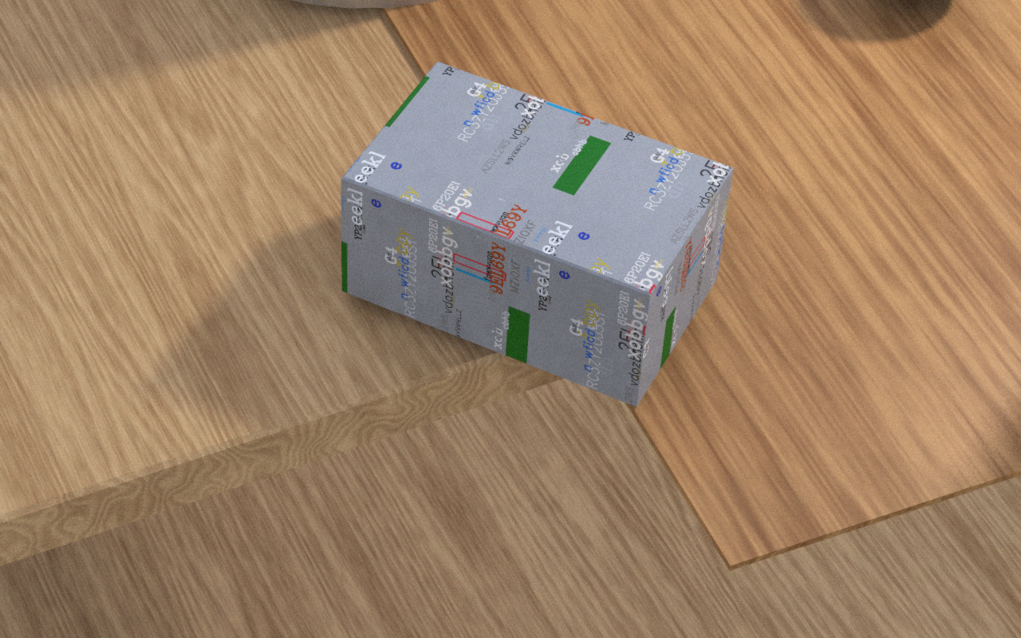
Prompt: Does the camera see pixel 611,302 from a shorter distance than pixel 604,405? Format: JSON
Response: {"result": true}

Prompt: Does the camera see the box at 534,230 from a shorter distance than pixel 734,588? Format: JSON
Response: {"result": true}

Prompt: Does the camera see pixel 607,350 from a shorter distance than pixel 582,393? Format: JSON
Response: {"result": true}

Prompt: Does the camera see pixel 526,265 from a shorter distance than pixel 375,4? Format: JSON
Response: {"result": true}

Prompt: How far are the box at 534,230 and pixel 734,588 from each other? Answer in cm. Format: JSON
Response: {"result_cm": 110.2}

